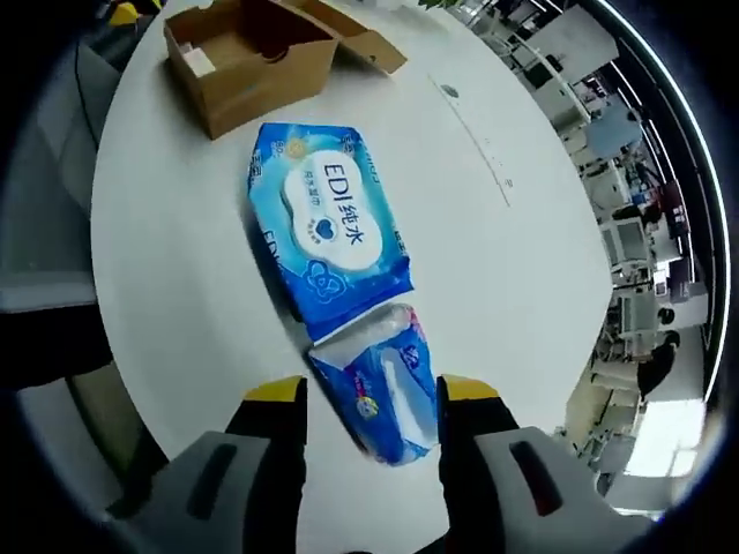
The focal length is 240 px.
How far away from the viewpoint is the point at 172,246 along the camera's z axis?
173 mm

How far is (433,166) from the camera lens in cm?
29.4

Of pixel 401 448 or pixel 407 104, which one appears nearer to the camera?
pixel 401 448

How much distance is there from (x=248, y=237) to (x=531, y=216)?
17.54 inches

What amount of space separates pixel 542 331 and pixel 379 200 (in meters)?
0.352

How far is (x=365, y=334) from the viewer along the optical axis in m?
0.186

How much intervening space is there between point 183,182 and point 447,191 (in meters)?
0.315

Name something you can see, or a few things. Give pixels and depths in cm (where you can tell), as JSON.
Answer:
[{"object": "smaller blue tissue pack", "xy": [387, 381], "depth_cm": 16.9}, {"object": "wipes pack", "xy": [329, 225], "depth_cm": 18.6}, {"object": "box", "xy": [248, 52]}]

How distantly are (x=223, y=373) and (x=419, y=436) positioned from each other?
179 millimetres

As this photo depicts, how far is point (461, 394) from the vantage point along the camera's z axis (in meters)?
0.085

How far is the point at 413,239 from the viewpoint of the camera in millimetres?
264

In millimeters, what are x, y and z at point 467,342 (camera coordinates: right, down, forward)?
(116, 84, 270)

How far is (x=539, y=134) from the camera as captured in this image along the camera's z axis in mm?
489

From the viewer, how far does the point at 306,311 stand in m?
0.167

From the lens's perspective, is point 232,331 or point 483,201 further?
point 483,201

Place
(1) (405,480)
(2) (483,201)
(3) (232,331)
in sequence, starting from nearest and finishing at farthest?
(3) (232,331), (1) (405,480), (2) (483,201)

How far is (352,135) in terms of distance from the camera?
0.212 m

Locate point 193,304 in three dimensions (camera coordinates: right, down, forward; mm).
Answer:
(-159, 28, 175)
